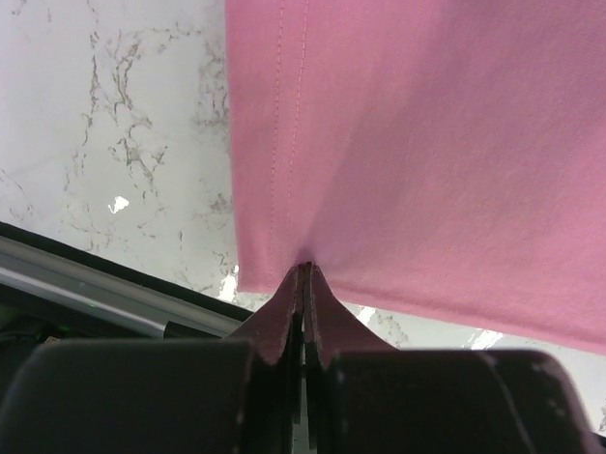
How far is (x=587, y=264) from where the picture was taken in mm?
130

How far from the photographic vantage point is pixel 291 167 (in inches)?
5.12

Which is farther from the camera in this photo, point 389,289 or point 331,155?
point 389,289

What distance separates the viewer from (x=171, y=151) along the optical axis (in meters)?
0.136

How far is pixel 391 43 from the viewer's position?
0.348 feet

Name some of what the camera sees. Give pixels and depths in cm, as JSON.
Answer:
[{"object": "hem", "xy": [282, 189], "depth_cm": 13.5}]

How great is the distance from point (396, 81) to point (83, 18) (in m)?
0.098

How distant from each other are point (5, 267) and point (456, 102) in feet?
0.696

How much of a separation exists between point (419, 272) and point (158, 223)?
0.105m

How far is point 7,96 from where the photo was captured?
136 millimetres

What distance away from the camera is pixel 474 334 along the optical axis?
0.156m

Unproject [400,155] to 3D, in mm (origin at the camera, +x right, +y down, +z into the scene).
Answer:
(31, -23, 122)

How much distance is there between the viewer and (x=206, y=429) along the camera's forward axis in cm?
3.0

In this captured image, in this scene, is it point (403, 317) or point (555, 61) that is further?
point (403, 317)

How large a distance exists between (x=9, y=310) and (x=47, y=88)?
0.117 metres

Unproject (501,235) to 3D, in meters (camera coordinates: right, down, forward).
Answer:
(0.069, 0.003, 0.130)

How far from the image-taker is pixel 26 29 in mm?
122

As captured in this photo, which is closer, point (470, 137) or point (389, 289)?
point (470, 137)
